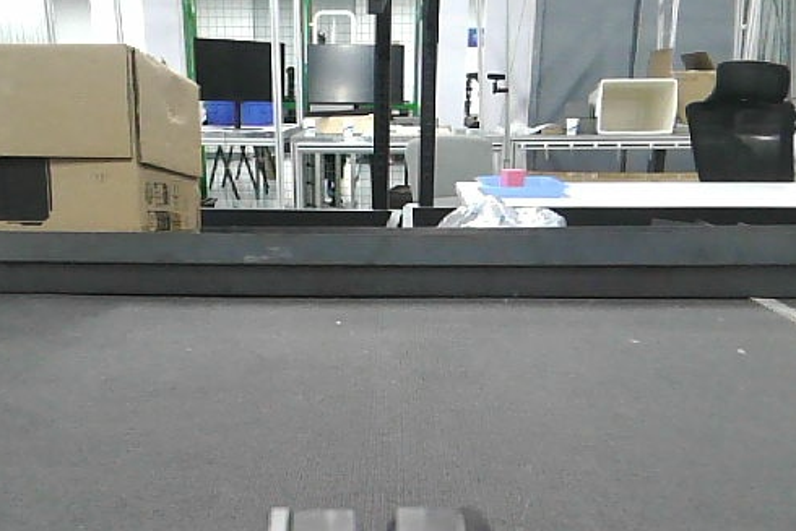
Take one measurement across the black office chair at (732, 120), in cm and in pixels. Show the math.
Actual span ≈ 39.2 cm
Edge pixels: (687, 120), (795, 120)
Apparent span = 795 − 687 = 108 px
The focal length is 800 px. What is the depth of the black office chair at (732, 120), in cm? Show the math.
Distance = focal length × actual span ÷ apparent span = 800 × 39.2 ÷ 108 = 290.4 cm
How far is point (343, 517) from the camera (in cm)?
10.8
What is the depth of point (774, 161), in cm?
276.1
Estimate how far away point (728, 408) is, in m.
0.626
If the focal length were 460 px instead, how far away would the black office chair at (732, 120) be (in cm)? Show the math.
Distance = focal length × actual span ÷ apparent span = 460 × 39.2 ÷ 108 = 167.0 cm
